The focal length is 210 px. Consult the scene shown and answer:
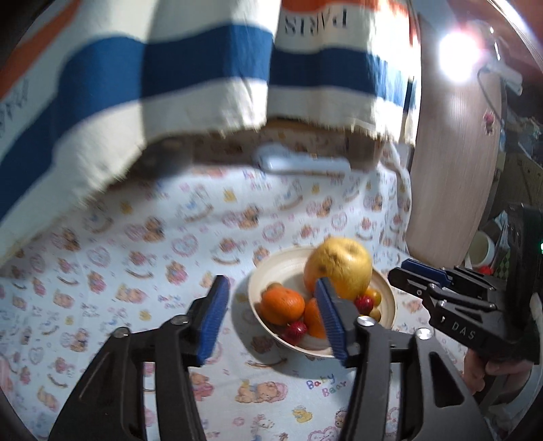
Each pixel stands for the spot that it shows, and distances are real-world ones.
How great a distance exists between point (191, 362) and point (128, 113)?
0.569 feet

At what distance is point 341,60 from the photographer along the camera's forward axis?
0.190 metres

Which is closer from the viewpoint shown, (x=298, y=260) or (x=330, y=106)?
(x=330, y=106)

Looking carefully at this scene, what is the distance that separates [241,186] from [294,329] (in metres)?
0.180

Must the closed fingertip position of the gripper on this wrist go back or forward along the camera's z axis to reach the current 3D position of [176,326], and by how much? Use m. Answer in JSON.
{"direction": "back", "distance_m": 0.060}

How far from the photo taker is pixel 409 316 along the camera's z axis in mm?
232

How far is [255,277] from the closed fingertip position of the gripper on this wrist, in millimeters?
138

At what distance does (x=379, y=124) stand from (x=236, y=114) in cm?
19.4

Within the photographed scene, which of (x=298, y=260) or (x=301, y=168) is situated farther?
(x=298, y=260)

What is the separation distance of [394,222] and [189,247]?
43.9 cm

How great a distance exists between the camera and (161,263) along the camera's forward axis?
259 mm

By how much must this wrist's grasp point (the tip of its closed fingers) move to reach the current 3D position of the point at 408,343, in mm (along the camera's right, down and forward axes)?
(55, 12, -71)

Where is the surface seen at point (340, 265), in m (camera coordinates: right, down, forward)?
(0.078, 0.044, 0.220)

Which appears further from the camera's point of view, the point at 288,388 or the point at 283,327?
the point at 283,327

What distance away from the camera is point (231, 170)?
0.263 meters

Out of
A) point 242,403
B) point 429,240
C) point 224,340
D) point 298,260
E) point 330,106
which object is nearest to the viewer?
point 242,403

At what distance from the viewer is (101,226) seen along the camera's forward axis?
19.8cm

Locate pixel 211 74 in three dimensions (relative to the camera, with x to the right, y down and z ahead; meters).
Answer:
(-0.052, -0.135, 0.144)

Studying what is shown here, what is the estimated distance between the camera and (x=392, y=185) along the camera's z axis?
0.391 m

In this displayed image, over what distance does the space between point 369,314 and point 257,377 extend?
14.5cm

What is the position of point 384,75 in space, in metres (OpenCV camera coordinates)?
(0.149, -0.198, 0.189)

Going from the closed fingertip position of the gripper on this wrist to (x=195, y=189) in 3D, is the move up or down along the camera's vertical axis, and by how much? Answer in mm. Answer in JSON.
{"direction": "up", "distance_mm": 79}

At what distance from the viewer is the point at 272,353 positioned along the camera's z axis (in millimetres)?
193

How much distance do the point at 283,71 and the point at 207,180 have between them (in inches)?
7.77

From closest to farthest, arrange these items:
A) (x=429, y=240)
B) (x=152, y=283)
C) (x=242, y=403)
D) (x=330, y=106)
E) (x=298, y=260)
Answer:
1. (x=242, y=403)
2. (x=330, y=106)
3. (x=152, y=283)
4. (x=298, y=260)
5. (x=429, y=240)

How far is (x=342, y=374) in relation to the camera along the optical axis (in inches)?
6.61

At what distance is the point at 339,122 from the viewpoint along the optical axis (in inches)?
9.19
